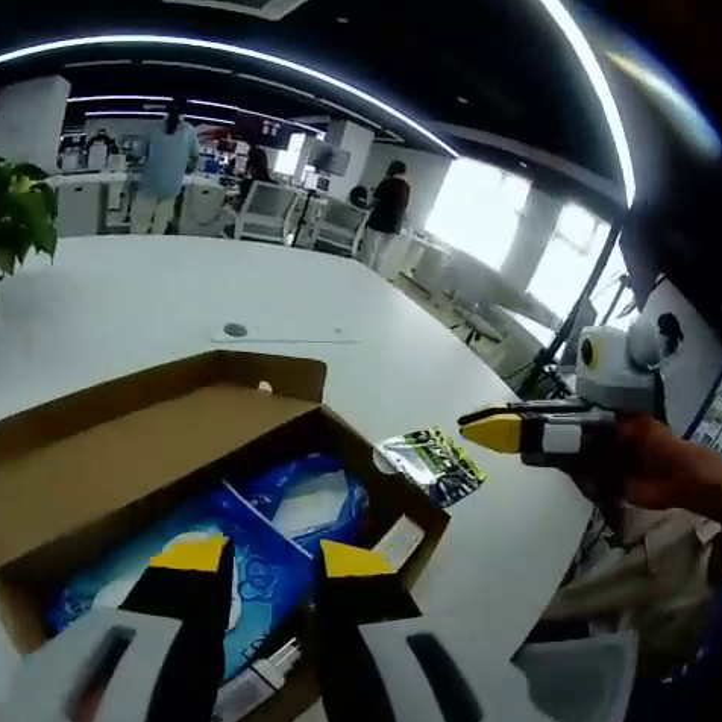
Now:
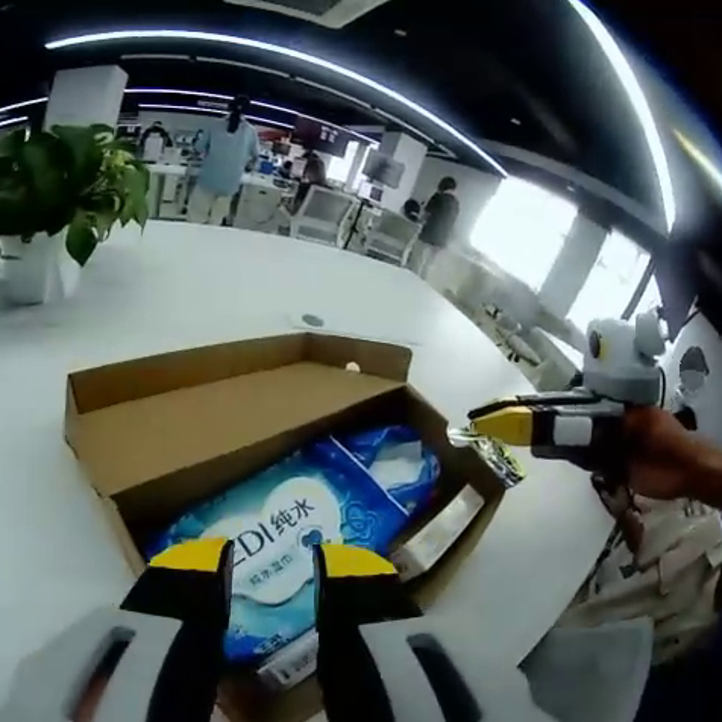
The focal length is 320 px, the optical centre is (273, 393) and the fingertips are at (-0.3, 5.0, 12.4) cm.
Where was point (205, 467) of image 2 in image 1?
[91, 528]
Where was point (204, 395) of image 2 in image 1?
[105, 436]
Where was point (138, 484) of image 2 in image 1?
[19, 557]
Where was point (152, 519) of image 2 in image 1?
[48, 583]
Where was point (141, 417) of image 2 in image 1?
[33, 474]
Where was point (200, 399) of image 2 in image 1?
[97, 445]
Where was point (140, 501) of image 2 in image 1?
[23, 572]
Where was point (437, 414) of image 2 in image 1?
[360, 438]
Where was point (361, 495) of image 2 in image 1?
[262, 547]
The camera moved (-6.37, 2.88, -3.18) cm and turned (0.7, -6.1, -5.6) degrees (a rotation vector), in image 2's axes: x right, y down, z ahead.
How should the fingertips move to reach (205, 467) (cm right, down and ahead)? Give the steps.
Same point in image 1: (91, 528)
Lens distortion: too large to triangulate
Estimated depth ~ 19.0 cm
Right of the camera ~ -4.2 cm
Down from the camera ~ 4.6 cm
Offset = (right, down, depth) - fingertips = (-4.2, 4.6, 19.0) - (-0.3, 5.0, 12.4) = (-3.9, -0.4, 6.6) cm
Between the fingers? no
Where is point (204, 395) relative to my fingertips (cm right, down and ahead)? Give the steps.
Same point in image 1: (105, 436)
Lens distortion: too large to triangulate
Estimated depth ~ 30.0 cm
Right of the camera ~ -6.7 cm
Down from the camera ~ 0.2 cm
Offset = (right, down, depth) - fingertips = (-6.7, 0.2, 30.0) - (-0.3, 5.0, 12.4) = (-6.4, -4.8, 17.6) cm
Between the fingers? no
